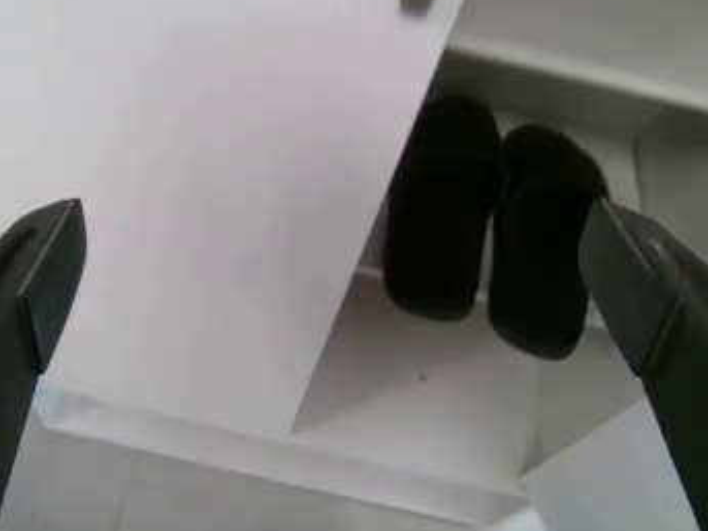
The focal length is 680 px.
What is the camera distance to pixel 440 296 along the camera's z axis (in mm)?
508

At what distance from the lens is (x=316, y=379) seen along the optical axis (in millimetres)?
683

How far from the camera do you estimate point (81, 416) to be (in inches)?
28.81

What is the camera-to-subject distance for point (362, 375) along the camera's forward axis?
2.273 feet

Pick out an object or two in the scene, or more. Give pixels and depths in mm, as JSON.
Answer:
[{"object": "black slippers", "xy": [539, 246], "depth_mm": 548}]

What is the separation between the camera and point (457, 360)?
715 millimetres

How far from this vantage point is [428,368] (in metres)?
0.705

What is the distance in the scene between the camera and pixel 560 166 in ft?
1.816

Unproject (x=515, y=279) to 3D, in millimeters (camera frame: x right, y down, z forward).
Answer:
(124, 11, 541)

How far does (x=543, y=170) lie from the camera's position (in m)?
0.552

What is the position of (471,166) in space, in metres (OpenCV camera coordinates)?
(0.094, -0.080, 0.554)
